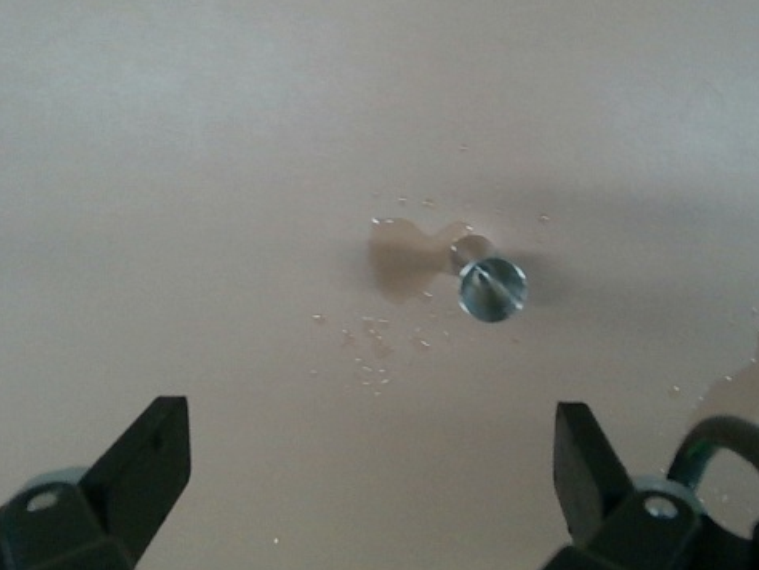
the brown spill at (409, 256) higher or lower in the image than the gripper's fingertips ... Higher.
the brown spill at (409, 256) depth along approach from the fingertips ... 15.2 in.
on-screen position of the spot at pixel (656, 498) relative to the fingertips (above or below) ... Below.
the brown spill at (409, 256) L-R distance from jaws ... Right 0.3 in.
